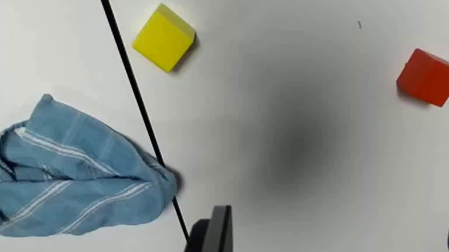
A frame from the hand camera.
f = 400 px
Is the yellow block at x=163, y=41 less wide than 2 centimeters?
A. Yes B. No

B.

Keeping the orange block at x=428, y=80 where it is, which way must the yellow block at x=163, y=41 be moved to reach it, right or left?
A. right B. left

A.

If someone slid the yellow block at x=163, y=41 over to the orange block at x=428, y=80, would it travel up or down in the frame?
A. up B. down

B.

